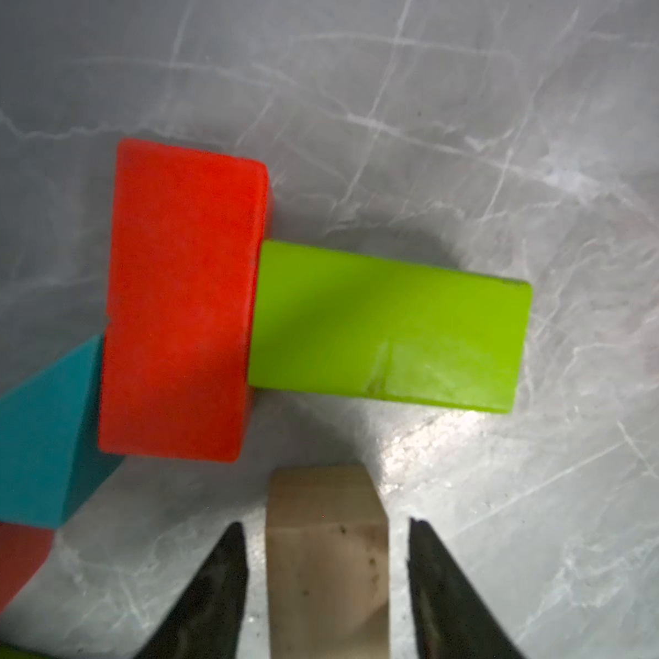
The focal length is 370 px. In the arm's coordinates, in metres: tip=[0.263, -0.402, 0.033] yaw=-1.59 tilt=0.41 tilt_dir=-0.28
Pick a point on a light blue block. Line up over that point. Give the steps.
Light blue block: pixel (17, 465)
Going straight down, the gripper lands at: (333, 500)
Offset right in the image ≈ -0.069 m
Offset up in the image ≈ 0.026 m
Image right, in the arm's axes = (cos(yaw), sin(yaw)) = (cos(-1.59), sin(-1.59)) = (-0.019, -1.000)
Image up, in the arm's axes = (-sin(yaw), cos(yaw)) = (1.000, -0.019)
Move = offset right × image right + offset up × image up = -0.069 × (-0.019, -1.000) + 0.026 × (1.000, -0.019) = (0.027, 0.069) m
Target = tip + move = (0.263, -0.402) + (0.027, 0.069) = (0.290, -0.333) m
Distance to move = √(0.027² + 0.069²) = 0.074 m
Lined up to begin with (within 0.02 m)? 0.074 ≥ 0.02, so no
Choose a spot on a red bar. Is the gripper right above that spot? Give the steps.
Red bar: pixel (193, 209)
Going straight down, the gripper lands at: (333, 500)
Offset right in the image ≈ -0.030 m
Offset up in the image ≈ 0.074 m
Image right, in the arm's axes = (cos(yaw), sin(yaw)) = (cos(-1.59), sin(-1.59)) = (-0.019, -1.000)
Image up, in the arm's axes = (-sin(yaw), cos(yaw)) = (1.000, -0.019)
Move = offset right × image right + offset up × image up = -0.030 × (-0.019, -1.000) + 0.074 × (1.000, -0.019) = (0.075, 0.029) m
Target = tip + move = (0.263, -0.402) + (0.075, 0.029) = (0.338, -0.373) m
Distance to move = √(0.075² + 0.029²) = 0.080 m
Lined up (within 0.02 m)? 0.080 ≥ 0.02, so no
